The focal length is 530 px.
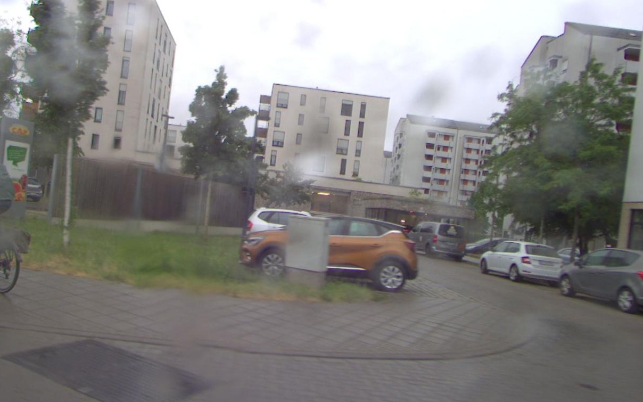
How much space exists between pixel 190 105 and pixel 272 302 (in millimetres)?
12481

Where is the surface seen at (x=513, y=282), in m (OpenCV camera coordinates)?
(6.78, 2.83, 19.68)

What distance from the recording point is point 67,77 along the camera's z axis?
942cm

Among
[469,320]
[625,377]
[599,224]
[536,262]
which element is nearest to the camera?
[625,377]

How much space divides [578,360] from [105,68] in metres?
9.50

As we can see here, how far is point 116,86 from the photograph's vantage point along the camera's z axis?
55.8 m

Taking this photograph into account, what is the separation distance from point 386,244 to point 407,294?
1173 millimetres

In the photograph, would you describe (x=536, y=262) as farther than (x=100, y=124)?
No

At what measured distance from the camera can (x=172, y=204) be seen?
74.0 feet

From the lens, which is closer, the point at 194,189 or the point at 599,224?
the point at 194,189

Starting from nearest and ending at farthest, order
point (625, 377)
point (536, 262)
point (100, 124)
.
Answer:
1. point (625, 377)
2. point (536, 262)
3. point (100, 124)

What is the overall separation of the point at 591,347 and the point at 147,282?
22.2 feet

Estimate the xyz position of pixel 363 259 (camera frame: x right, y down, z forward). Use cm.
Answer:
(90, 125, 1190)

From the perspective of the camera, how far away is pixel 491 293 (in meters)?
14.7

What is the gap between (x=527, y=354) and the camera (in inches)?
284

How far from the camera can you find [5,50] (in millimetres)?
11813

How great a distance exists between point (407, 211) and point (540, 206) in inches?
1109

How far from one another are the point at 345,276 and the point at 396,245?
1316 mm

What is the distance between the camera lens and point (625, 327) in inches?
434

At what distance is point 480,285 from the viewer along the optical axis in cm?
1676

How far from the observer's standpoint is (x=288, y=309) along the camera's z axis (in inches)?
298

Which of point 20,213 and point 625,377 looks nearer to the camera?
point 20,213

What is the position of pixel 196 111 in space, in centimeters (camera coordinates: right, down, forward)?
(-451, -310, 1849)
